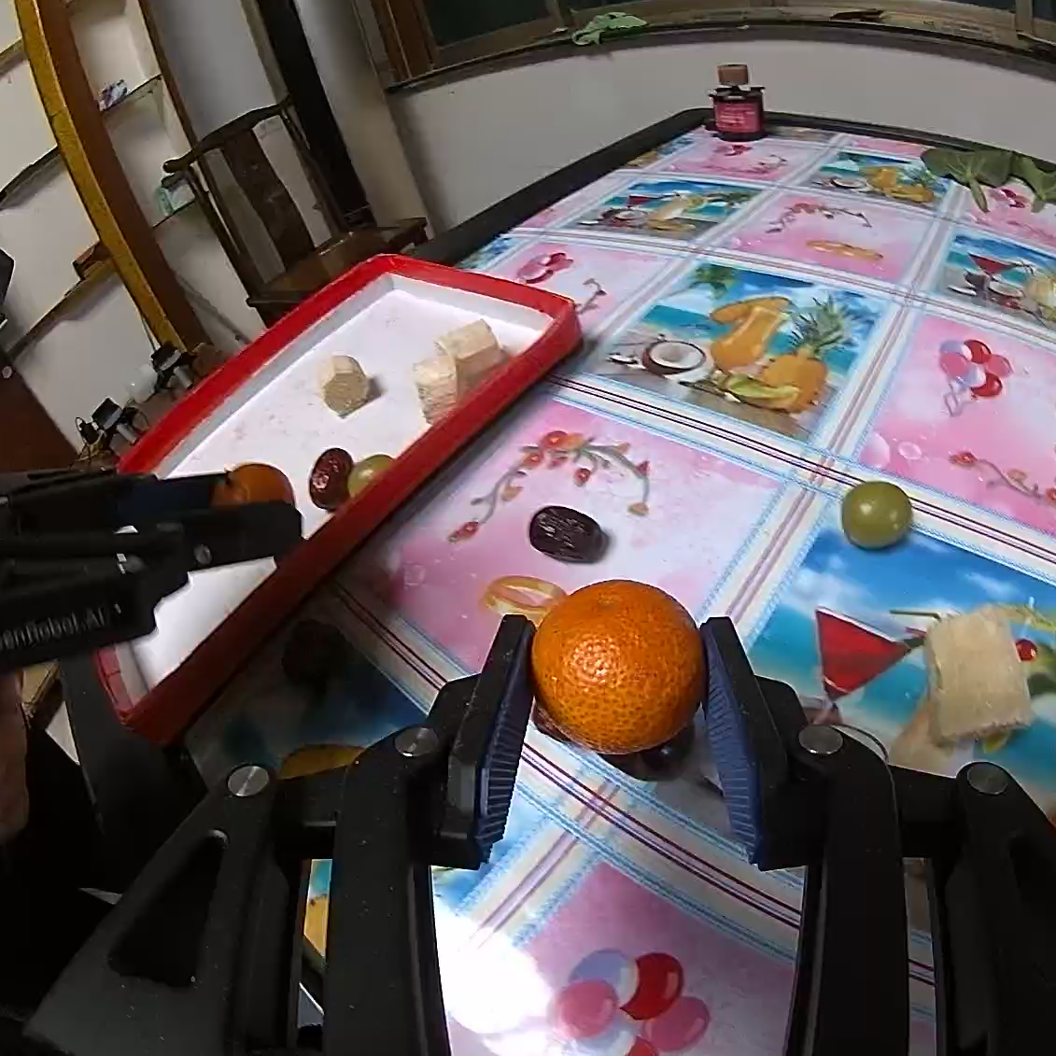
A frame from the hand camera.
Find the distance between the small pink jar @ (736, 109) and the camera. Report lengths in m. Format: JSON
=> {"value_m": 0.520}
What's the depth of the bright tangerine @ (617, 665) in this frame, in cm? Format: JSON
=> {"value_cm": 10.1}
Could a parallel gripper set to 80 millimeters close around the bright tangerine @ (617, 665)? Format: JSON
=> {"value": true}
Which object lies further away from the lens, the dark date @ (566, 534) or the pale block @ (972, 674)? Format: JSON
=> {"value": "dark date"}
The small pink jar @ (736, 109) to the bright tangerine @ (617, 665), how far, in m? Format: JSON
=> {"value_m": 0.624}
